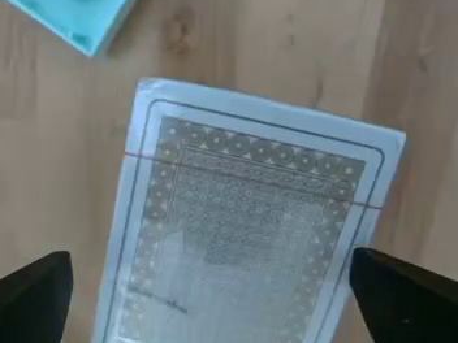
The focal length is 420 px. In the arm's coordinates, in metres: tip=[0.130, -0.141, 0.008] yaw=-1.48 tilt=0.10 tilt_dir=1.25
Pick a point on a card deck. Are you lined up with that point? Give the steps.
Card deck: pixel (245, 244)
Spot straight below the gripper: (208, 249)
Error right in the image: about 0.010 m
Error up in the image: about 0.002 m
Image right, in the arm's axes = (cos(yaw), sin(yaw)) = (cos(-1.48), sin(-1.48)) = (0.091, -0.996)
Image up, in the arm's axes = (-sin(yaw), cos(yaw)) = (0.996, 0.091)
Move = error right * image right + error up * image up = 0.010 * (0.091, -0.996) + 0.002 * (0.996, 0.091) = (0.003, -0.010) m
Goal = tip + move = (0.130, -0.141) + (0.003, -0.010) = (0.133, -0.151) m
Length of the move = sqrt(0.003^2 + (-0.010)^2) = 0.010 m
Lined up (within 0.02 m)? 0.010 < 0.02, so yes
